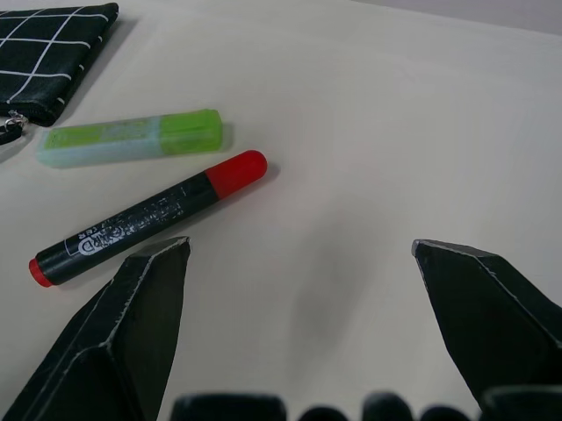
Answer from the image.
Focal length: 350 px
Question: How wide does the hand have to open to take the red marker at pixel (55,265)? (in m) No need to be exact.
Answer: 0.02 m.

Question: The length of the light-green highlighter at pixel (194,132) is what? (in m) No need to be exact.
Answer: 0.12 m.

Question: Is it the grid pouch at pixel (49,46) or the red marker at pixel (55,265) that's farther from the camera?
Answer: The grid pouch.

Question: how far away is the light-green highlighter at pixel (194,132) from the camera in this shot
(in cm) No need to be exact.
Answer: 21 cm.

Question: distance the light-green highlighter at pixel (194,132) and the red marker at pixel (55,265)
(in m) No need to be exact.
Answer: 0.10 m.

